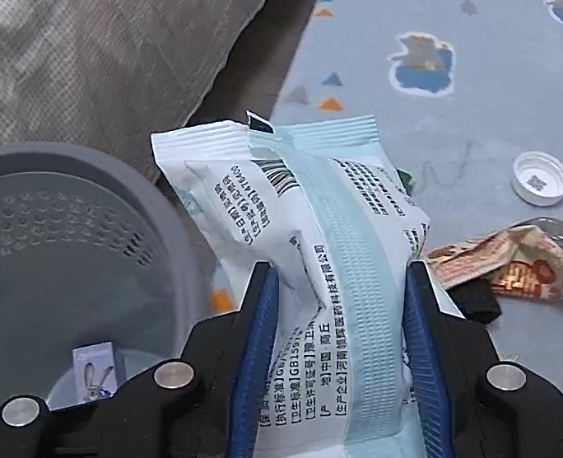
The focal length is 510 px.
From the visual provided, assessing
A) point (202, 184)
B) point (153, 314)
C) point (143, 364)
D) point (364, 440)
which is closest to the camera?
point (364, 440)

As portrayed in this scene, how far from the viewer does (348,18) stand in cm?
42.9

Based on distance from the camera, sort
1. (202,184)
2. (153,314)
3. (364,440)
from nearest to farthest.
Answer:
(364,440) → (202,184) → (153,314)

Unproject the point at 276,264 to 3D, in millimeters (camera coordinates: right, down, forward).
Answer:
(-1, 8, 121)

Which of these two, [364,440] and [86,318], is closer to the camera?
[364,440]

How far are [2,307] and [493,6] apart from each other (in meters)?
0.541

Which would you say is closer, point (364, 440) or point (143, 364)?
point (364, 440)

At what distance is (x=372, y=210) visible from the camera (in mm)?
124

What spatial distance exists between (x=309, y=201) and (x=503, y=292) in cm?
18.3

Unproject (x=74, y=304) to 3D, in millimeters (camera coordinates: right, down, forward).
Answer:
(-182, 69, 417)

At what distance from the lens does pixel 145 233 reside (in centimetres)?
29.4

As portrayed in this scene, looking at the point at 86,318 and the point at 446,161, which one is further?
the point at 86,318

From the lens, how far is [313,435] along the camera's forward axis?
10.7 cm

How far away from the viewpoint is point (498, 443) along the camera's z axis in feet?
0.221

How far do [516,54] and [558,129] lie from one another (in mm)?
98

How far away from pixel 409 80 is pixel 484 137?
0.259 feet

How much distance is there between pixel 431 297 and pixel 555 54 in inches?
15.77

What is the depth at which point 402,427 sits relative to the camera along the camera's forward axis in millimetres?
110

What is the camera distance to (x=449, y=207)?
29.9 centimetres

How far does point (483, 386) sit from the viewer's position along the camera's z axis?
0.246ft

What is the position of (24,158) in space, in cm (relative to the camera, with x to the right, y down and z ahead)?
(-17.2, -4.1, 30.4)

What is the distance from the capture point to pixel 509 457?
6.4 cm

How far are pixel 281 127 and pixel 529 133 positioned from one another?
0.260m
